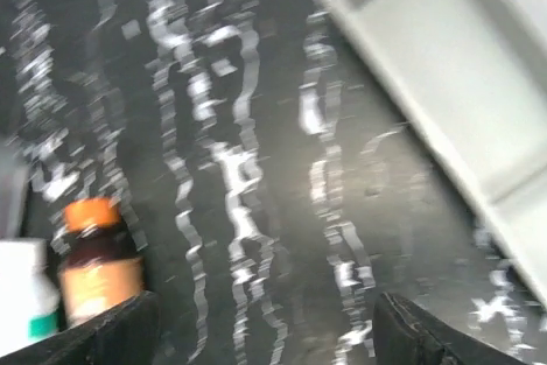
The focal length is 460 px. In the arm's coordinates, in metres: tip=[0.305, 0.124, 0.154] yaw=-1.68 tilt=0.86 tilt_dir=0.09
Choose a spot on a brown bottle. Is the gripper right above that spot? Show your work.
Brown bottle: pixel (100, 268)
Spot straight below the gripper: (321, 267)
Error right in the image: about -0.123 m
Error up in the image: about 0.002 m
Image right, in the arm's axes = (cos(yaw), sin(yaw)) = (cos(-1.68), sin(-1.68)) = (-0.109, -0.994)
Image up, in the arm's axes = (-sin(yaw), cos(yaw)) = (0.994, -0.109)
Move = error right * image right + error up * image up = -0.123 * (-0.109, -0.994) + 0.002 * (0.994, -0.109) = (0.015, 0.122) m
Goal = tip + move = (0.305, 0.124) + (0.015, 0.122) = (0.320, 0.246) m
Length of the move = sqrt(0.015^2 + 0.122^2) = 0.123 m
Lined up (within 0.02 m)? 0.123 >= 0.02, so no
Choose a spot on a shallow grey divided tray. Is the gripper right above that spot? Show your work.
Shallow grey divided tray: pixel (531, 93)
Spot straight below the gripper: (321, 267)
Error right in the image: about 0.121 m
Error up in the image: about 0.101 m
Image right, in the arm's axes = (cos(yaw), sin(yaw)) = (cos(-1.68), sin(-1.68)) = (-0.109, -0.994)
Image up, in the arm's axes = (-sin(yaw), cos(yaw)) = (0.994, -0.109)
Move = error right * image right + error up * image up = 0.121 * (-0.109, -0.994) + 0.101 * (0.994, -0.109) = (0.087, -0.131) m
Goal = tip + move = (0.305, 0.124) + (0.087, -0.131) = (0.392, -0.007) m
Length of the move = sqrt(0.087^2 + (-0.131)^2) = 0.157 m
Lined up (within 0.02 m)? 0.157 >= 0.02, so no
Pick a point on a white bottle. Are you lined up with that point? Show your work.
White bottle: pixel (18, 306)
Spot straight below the gripper: (321, 267)
Error right in the image: about -0.185 m
Error up in the image: about -0.023 m
Image right, in the arm's axes = (cos(yaw), sin(yaw)) = (cos(-1.68), sin(-1.68)) = (-0.109, -0.994)
Image up, in the arm's axes = (-sin(yaw), cos(yaw)) = (0.994, -0.109)
Move = error right * image right + error up * image up = -0.185 * (-0.109, -0.994) + (-0.023) * (0.994, -0.109) = (-0.003, 0.186) m
Goal = tip + move = (0.305, 0.124) + (-0.003, 0.186) = (0.302, 0.310) m
Length of the move = sqrt((-0.003)^2 + 0.186^2) = 0.186 m
Lined up (within 0.02 m)? 0.186 >= 0.02, so no
